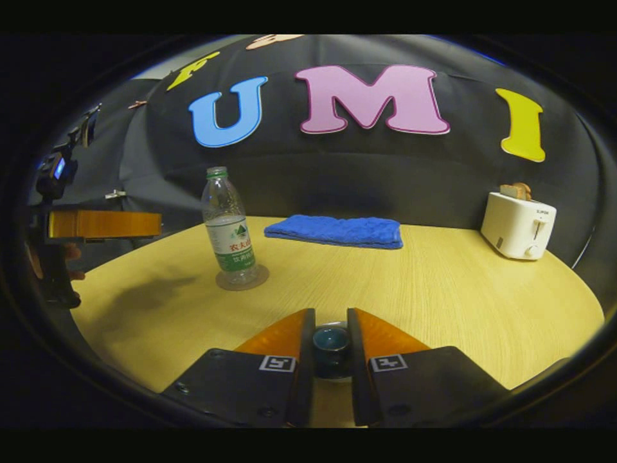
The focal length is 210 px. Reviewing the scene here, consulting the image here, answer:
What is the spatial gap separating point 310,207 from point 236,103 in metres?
0.476

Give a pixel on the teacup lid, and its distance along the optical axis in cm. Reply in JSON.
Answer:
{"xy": [332, 339], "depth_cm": 10.4}

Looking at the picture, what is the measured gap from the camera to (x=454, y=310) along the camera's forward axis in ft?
0.705

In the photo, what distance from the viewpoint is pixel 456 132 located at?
0.372 metres

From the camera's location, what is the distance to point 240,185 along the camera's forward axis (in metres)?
0.691

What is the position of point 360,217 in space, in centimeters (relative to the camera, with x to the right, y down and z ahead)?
(15.9, -5.1, 61.7)

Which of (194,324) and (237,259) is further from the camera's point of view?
(237,259)

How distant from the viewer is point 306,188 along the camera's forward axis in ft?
2.046

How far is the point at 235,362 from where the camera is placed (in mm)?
65

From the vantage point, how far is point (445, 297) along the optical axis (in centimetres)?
24.8

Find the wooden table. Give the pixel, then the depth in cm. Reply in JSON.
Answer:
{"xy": [445, 302], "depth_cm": 23.7}

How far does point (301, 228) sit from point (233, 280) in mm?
281

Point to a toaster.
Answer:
(518,224)

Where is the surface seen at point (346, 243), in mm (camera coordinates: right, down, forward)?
(90, 33, 489)

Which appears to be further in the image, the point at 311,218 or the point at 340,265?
the point at 311,218

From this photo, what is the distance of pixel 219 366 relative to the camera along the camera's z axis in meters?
0.060

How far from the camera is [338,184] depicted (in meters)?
0.580

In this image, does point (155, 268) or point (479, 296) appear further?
point (155, 268)

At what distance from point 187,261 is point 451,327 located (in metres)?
0.552

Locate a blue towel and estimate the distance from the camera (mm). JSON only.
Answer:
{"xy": [336, 230], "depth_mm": 544}

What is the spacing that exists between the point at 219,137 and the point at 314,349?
737 mm
